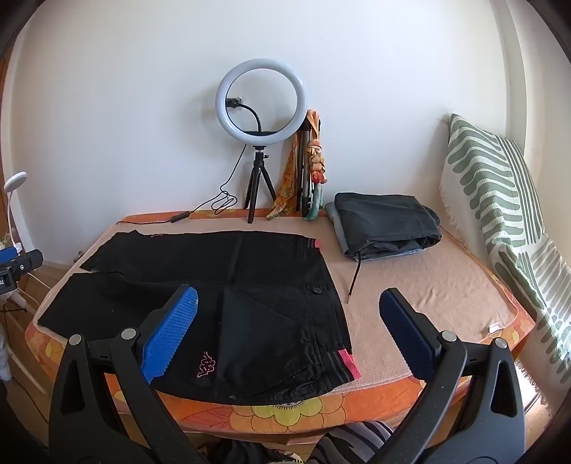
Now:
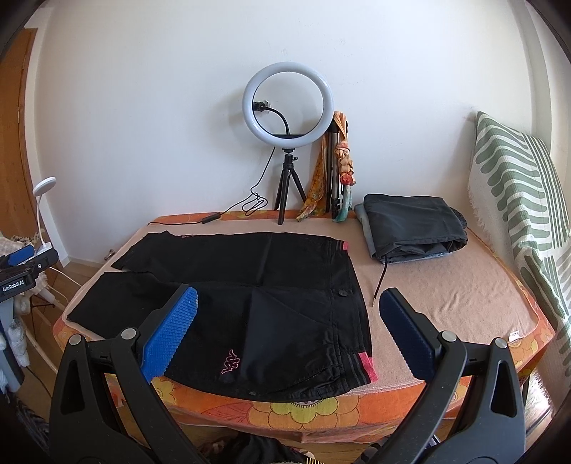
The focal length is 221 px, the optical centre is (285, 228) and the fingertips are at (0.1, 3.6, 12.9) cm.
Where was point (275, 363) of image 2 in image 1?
[253, 364]
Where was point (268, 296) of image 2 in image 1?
[241, 294]
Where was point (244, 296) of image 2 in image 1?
[216, 295]
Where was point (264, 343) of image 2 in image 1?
[240, 344]
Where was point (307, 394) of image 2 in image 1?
[290, 395]
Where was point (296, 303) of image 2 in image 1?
[271, 301]
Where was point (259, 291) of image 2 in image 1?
[231, 289]
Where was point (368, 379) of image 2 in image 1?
[351, 376]
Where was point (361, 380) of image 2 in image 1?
[344, 378]
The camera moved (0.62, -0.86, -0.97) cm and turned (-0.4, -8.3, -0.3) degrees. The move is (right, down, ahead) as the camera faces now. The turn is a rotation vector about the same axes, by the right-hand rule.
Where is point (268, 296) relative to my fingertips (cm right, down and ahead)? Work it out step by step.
Same point in image 1: (241, 294)
Lens distortion: small
With the camera's turn undone = (241, 294) rotated by (0.4, 8.3, 0.3) degrees = (273, 291)
Parallax in x = 273 − 268 = 5 px, too small to triangulate
Depth ≈ 37.1 cm
Right of the camera ≈ -3.1 cm
Down from the camera ≈ 11.9 cm
From the fingertips = (right, down, depth) − fingertips = (-3.1, 11.9, 37.1) − (0.1, 3.6, 12.9) = (-3.2, 8.3, 24.2) cm
If I closed now, would that point be between the fingertips? no
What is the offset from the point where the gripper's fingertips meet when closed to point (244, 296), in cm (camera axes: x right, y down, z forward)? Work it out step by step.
Same point in image 1: (216, 295)
Lens distortion: small
With the camera's turn undone = (216, 295) rotated by (0.4, 8.3, 0.3) degrees = (250, 291)
Parallax in x = 250 − 244 = 6 px, too small to triangulate
Depth ≈ 36.9 cm
Right of the camera ≈ -7.3 cm
Down from the camera ≈ 12.0 cm
From the fingertips = (right, down, depth) − fingertips = (-7.3, 12.0, 36.9) − (0.1, 3.6, 12.9) = (-7.4, 8.4, 24.0) cm
If I closed now, would that point be between the fingertips? no
